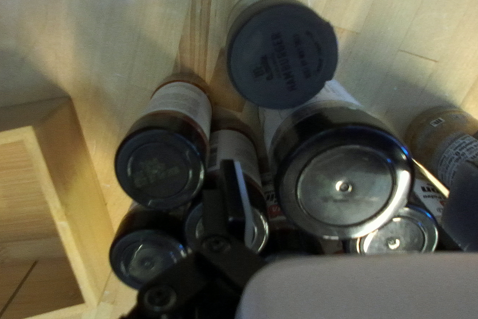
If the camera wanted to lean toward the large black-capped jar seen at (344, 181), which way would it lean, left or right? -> right
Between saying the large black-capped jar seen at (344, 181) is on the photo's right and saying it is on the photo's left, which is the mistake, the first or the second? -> the second
